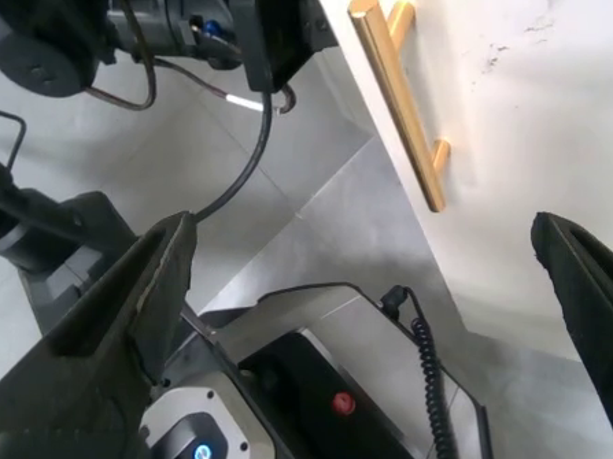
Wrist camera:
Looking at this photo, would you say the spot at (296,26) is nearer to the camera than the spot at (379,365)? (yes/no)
Yes
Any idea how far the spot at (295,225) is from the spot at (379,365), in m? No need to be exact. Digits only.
0.52
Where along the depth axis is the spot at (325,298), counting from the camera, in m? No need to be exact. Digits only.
0.65
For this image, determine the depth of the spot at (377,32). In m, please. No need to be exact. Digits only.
0.18
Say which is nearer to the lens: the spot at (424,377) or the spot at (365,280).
spot at (424,377)
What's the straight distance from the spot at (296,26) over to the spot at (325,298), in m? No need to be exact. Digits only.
0.42
